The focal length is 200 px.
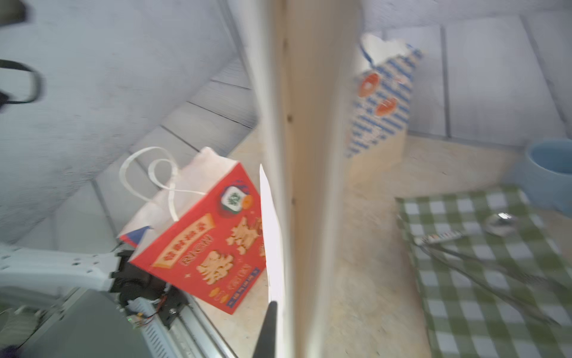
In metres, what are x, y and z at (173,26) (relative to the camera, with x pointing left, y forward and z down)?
(0.333, 0.610, -0.465)

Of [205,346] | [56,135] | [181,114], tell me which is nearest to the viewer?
[205,346]

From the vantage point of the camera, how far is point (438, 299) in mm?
344

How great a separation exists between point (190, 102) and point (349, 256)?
27.48 inches

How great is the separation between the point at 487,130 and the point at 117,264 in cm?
88.9

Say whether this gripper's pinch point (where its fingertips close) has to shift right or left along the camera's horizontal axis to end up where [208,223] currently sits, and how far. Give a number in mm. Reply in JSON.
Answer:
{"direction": "left", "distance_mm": 119}

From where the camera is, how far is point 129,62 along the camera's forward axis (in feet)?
1.842

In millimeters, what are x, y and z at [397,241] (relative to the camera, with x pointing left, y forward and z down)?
(-243, 422, 100)

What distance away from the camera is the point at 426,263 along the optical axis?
1.235 ft

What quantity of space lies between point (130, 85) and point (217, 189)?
0.517 metres

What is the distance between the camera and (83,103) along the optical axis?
520 mm

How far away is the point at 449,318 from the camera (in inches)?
12.86

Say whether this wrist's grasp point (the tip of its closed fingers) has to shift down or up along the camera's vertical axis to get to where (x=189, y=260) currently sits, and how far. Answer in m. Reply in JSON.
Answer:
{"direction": "down", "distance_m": 0.055}

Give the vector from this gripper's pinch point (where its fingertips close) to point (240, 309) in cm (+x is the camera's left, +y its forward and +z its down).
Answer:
(9.6, 35.5, 19.9)

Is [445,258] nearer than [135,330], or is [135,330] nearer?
[445,258]

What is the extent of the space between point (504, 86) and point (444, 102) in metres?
0.104

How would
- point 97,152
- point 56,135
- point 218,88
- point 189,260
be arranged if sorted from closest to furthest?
point 189,260 < point 56,135 < point 97,152 < point 218,88

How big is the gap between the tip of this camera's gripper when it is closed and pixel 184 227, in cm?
24.9

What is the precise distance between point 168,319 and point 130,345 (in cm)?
10.8

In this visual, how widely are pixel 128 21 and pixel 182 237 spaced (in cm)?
59.9

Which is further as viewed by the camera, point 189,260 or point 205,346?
point 205,346

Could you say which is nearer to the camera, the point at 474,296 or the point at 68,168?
the point at 474,296

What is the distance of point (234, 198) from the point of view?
0.341 meters

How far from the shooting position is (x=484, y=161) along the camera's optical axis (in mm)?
457

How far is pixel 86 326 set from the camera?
55.3 cm

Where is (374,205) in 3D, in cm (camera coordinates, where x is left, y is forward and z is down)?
(-22.2, 48.4, 3.3)

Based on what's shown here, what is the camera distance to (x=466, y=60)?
1.436ft
